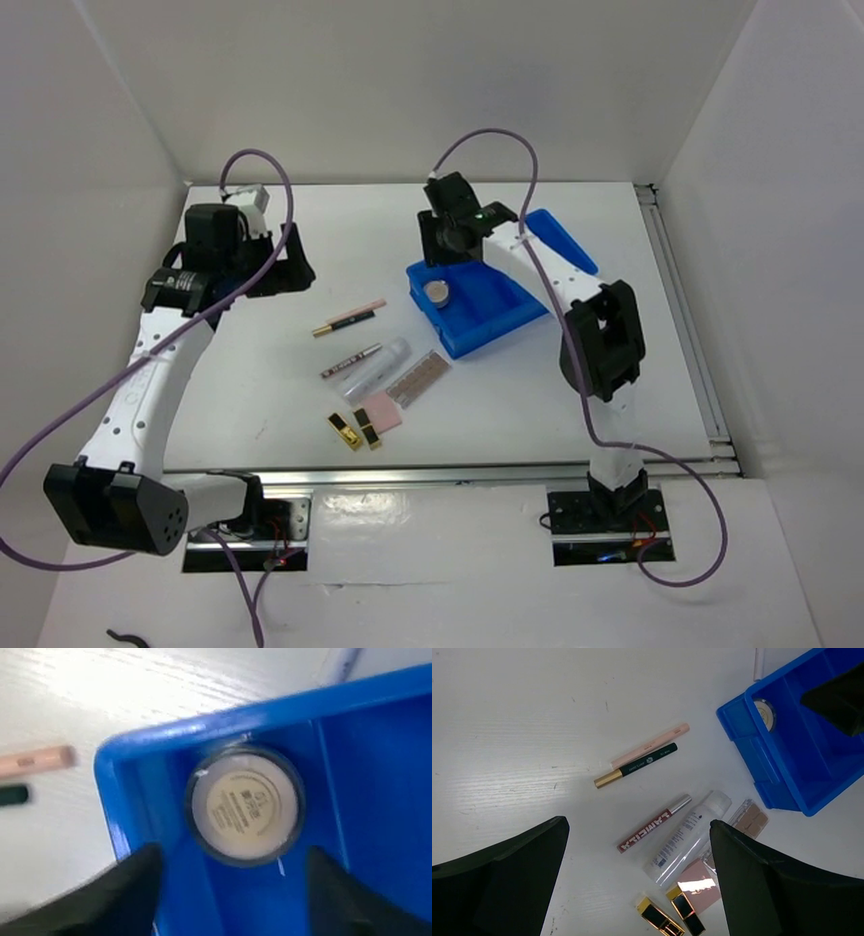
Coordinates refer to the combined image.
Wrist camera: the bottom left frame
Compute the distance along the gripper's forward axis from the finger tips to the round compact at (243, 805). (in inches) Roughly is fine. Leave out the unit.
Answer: 3
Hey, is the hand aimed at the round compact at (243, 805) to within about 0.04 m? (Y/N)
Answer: N.
